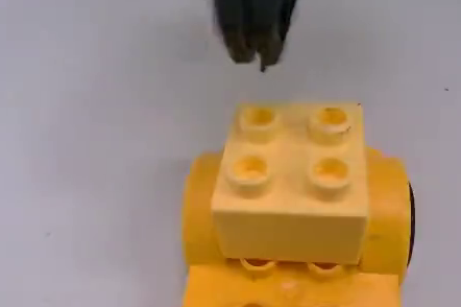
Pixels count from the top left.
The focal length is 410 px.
Prompt: Before I pick it up, is the paler yellow four-stud brick wider than 71 mm? Return a boolean.
Response: False

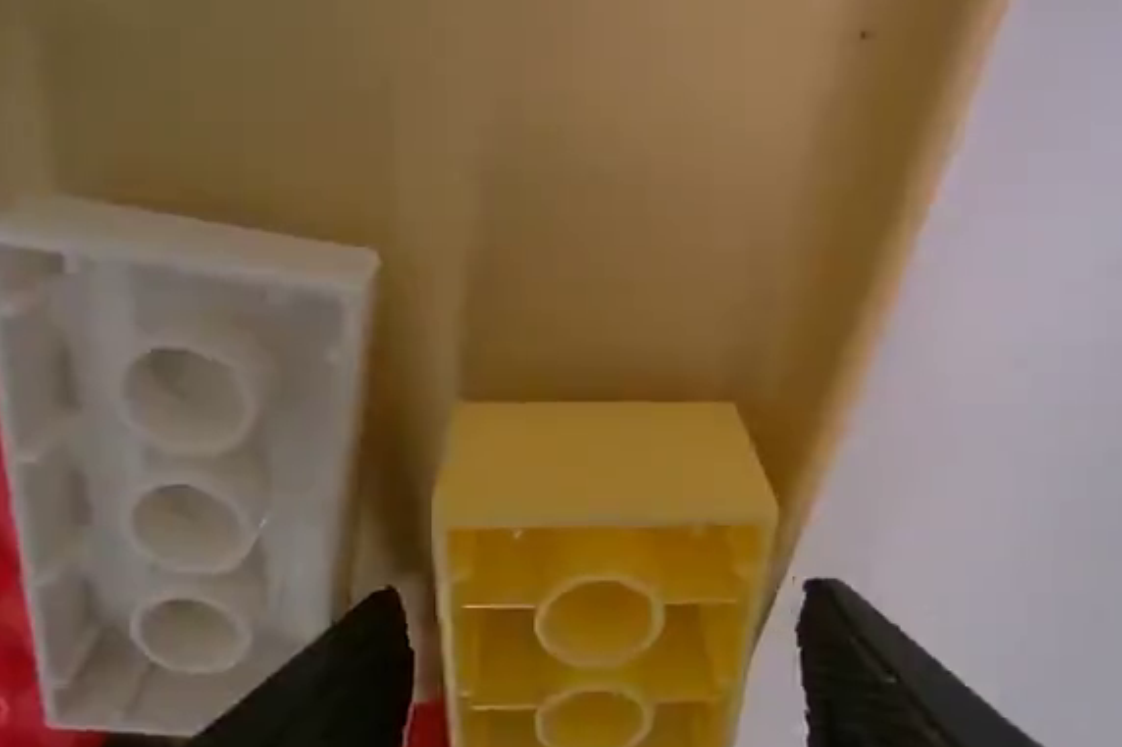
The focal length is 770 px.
Prompt: Before I pick it up, is the white block at (191, 459) wider than 20 mm? Return a boolean.
Response: True

